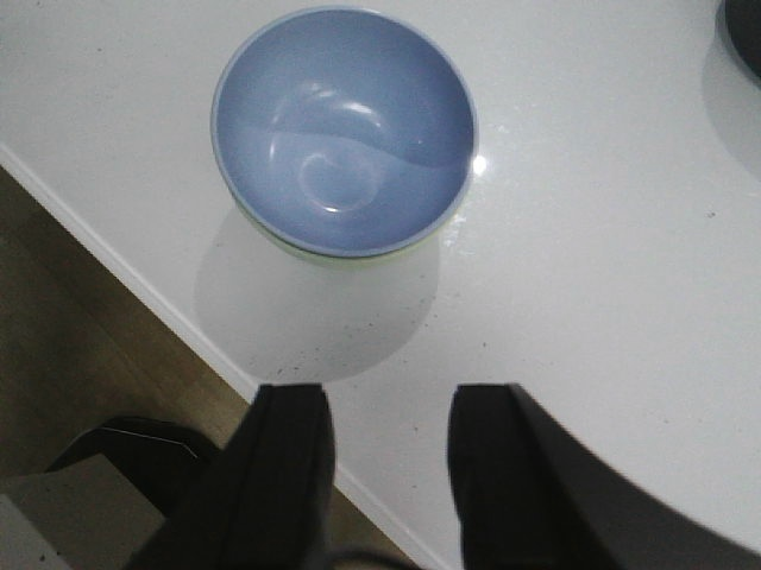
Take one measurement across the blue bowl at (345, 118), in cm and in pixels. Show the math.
Real span ≈ 13.4 cm
Edge pixels: (212, 133), (475, 133)
Span in the image = 475 - 212 = 263 px
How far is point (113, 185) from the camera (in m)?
0.363
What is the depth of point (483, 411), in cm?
10.3
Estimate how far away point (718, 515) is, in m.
0.304
